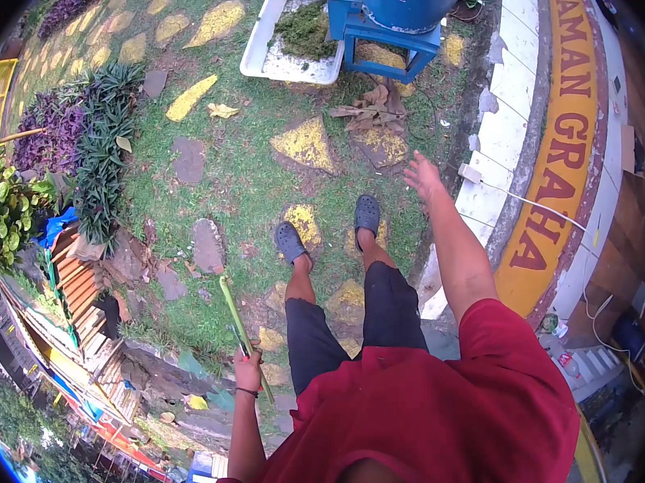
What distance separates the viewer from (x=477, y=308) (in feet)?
0.888

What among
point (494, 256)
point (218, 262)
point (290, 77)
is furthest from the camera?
point (218, 262)

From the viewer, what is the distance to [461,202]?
1.019 meters

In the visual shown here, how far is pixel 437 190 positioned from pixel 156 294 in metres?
1.926

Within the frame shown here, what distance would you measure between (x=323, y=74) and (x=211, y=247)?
3.547 ft

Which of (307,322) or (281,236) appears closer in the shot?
(307,322)

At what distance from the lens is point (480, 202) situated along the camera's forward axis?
100.8 centimetres

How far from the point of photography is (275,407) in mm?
1847

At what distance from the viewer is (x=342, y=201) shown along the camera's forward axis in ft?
3.895

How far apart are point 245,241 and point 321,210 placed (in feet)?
1.425

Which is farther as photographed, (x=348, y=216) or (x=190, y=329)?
(x=190, y=329)

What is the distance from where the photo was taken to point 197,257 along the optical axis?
1.376m

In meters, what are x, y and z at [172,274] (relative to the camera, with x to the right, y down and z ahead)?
(-1.059, 0.226, 1.521)

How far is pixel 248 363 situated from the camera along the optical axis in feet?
1.648

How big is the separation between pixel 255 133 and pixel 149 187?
2.414 ft

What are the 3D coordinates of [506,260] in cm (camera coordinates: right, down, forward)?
(95.7, 9.2, 103.5)

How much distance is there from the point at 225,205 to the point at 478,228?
1.307 metres

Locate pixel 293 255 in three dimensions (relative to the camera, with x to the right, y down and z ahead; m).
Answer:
(-0.136, 0.065, 1.150)

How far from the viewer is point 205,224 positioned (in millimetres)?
1258

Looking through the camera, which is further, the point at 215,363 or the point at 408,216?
the point at 215,363

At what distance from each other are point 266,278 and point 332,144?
766 millimetres

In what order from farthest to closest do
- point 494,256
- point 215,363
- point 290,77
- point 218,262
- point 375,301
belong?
point 215,363 > point 218,262 > point 494,256 > point 290,77 > point 375,301

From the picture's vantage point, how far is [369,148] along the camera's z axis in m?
1.088
